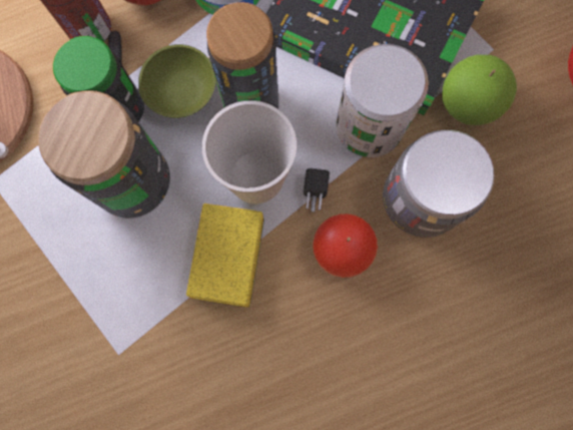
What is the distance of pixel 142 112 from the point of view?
0.59 metres

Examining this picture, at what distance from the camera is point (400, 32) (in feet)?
1.93

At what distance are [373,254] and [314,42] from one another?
0.786 ft

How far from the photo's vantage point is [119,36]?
610 millimetres

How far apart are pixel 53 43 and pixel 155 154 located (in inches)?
8.94

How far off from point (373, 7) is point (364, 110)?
175 mm

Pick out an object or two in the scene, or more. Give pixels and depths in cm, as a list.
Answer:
- jar (103, 154): 44.1 cm
- book (369, 9): 59.4 cm
- cup (249, 149): 57.8 cm

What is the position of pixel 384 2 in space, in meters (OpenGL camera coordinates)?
(0.105, 0.230, -0.595)

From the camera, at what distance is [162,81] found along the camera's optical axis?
23.71 inches

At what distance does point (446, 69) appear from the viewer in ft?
1.90

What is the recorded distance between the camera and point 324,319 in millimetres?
550

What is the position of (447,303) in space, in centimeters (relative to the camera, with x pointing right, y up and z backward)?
(16.4, -9.0, -55.3)

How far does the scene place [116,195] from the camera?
48.4cm

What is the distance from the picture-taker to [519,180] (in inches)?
22.81
